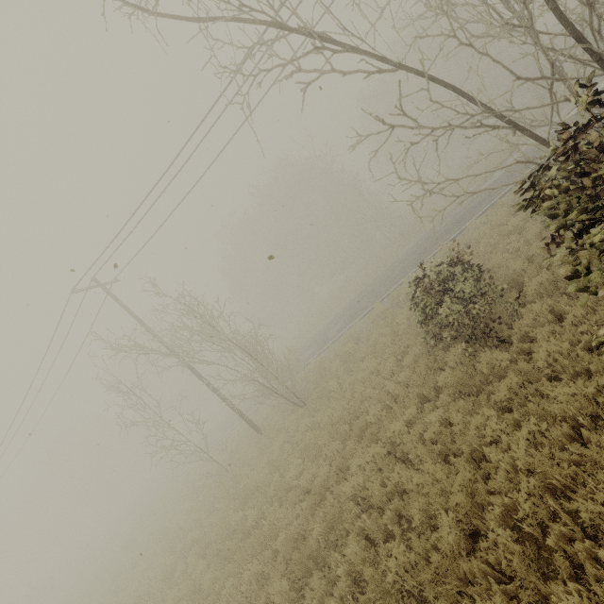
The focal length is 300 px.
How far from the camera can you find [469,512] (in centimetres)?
457

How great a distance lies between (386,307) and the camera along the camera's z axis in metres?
15.8

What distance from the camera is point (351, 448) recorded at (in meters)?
8.73

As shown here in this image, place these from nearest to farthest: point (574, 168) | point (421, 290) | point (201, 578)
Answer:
1. point (574, 168)
2. point (421, 290)
3. point (201, 578)

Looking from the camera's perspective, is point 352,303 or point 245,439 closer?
point 245,439

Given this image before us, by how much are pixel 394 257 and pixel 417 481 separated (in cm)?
2294

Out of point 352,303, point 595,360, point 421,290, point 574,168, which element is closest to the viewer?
point 574,168

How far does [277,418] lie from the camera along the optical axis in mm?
16281

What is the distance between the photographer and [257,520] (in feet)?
32.6

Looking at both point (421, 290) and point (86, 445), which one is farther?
point (86, 445)

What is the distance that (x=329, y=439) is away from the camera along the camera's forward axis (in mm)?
9750

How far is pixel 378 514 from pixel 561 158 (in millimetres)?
7144

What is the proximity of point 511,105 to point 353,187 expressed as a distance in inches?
739

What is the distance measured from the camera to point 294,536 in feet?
25.3

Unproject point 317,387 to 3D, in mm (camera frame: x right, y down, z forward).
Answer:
(767, 4207, 14875)

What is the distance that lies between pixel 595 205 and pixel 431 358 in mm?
5350

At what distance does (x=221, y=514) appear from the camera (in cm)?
1212

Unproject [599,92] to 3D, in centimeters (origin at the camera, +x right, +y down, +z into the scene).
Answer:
(350, -246, 355)

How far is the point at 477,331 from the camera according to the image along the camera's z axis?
8312mm

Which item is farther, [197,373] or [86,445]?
[86,445]
